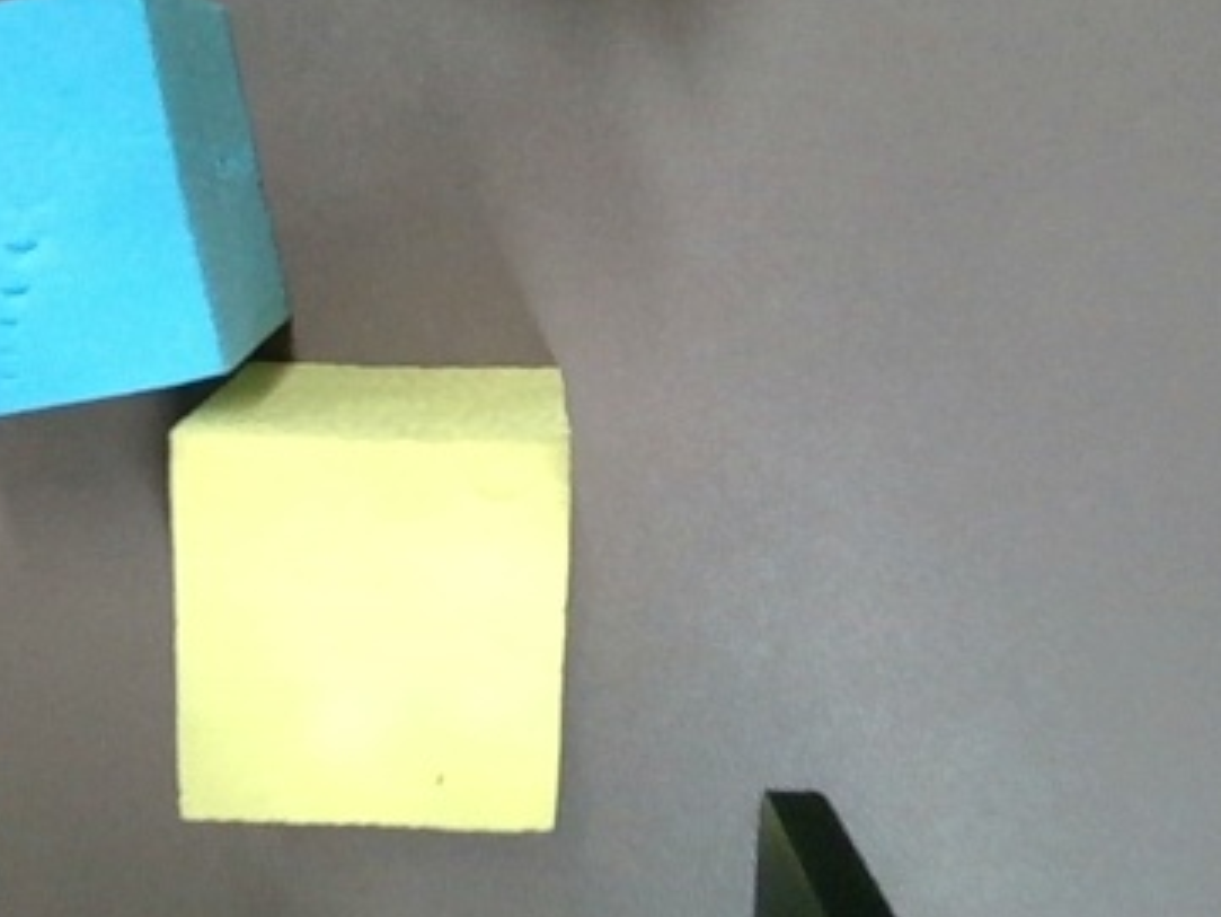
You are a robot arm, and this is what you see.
1. Is it true that the cyan block seen at (5, 248) is anywhere but the right half of the image?
yes
2. Looking at this photo, which side of the yellow block seen at (377, 597) holds the cyan block seen at (5, 248), left or right?
left
3. Which half of the frame is the worse place to drop a tool that must not touch the yellow block seen at (377, 597), right or left?
left
